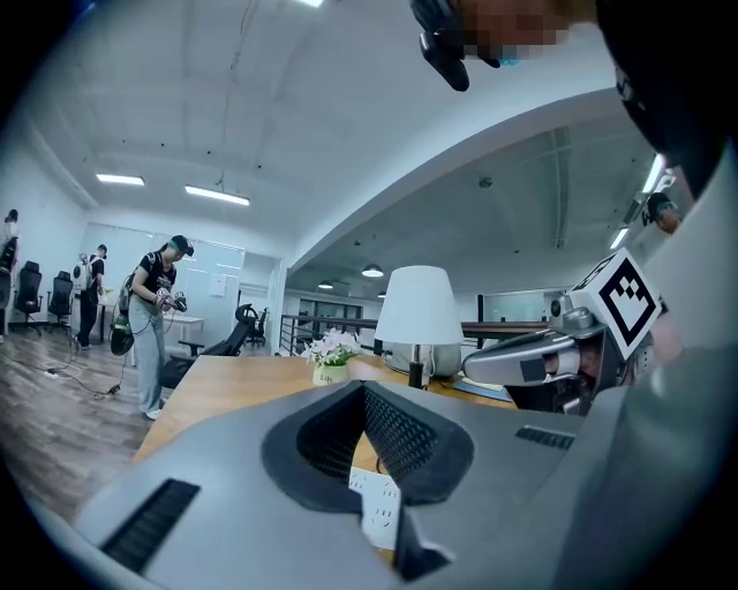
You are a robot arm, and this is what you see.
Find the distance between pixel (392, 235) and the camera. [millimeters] 3946 millimeters
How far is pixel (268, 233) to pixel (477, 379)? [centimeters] 445.8 centimeters
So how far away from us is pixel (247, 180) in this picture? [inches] 106.8 inches
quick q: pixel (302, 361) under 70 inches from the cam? yes
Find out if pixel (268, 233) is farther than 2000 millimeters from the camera yes
